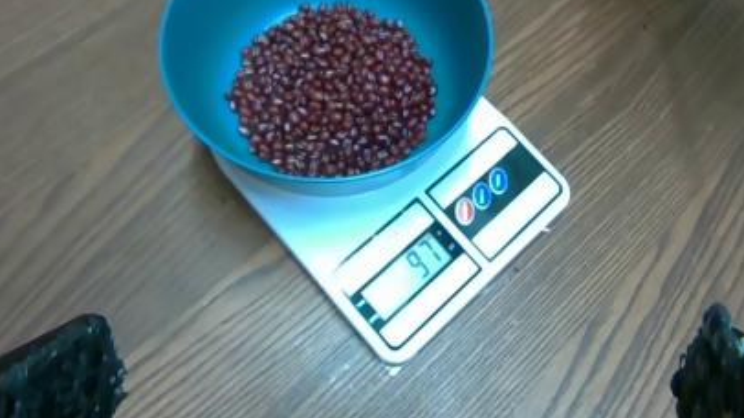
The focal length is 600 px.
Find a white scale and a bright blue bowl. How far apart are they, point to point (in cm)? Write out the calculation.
White scale: pixel (444, 233), depth ≈ 34.4 cm
Bright blue bowl: pixel (323, 39), depth ≈ 35.5 cm
Difference in the image plane ≈ 13.4 cm
Depth difference = 35.5 - 34.4 = 1.1 cm
Total distance = √(difference in the image plane² + depth difference²) = √(13.4² + 1.1²) = 13.4 cm
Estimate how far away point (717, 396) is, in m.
0.090
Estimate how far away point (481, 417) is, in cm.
31.8
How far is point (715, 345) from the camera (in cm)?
9.1
